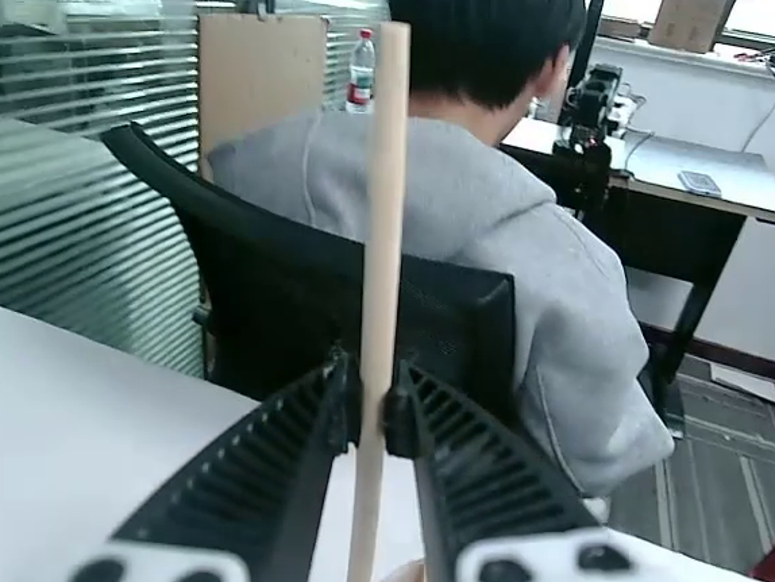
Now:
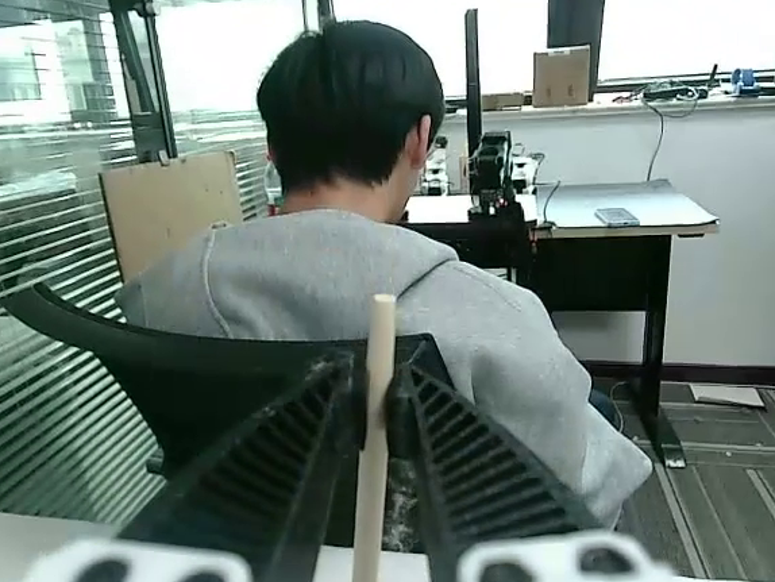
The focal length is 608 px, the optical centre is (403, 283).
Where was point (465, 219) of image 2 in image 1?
[549, 150]
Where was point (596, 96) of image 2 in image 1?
[717, 46]
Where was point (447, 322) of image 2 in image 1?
[531, 265]
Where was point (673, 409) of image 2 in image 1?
[687, 383]
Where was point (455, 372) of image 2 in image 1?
[522, 316]
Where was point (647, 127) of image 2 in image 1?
[761, 94]
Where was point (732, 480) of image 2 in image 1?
[723, 462]
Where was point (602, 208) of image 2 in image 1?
[688, 171]
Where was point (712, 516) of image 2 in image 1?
[695, 491]
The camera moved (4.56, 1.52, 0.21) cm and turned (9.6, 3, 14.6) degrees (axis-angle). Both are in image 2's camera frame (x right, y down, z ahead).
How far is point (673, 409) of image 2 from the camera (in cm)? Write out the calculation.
In image 1: (687, 383)
Lens distortion: small
With the camera's turn undone = (687, 383) rotated by (-9.6, -3, -14.6) degrees = (687, 414)
Disparity in x = 687 - 673 = 14 px
Pixels from centre = 687 - 403 = 284 px
Depth = (focal length * move right - pixels from centre * move ahead) / disparity = (608 * 4.56 - 284 * 0.21) / 14 = (2772.48 - 59.64) / 14 = 2712.84 / 14 = 193.8 cm
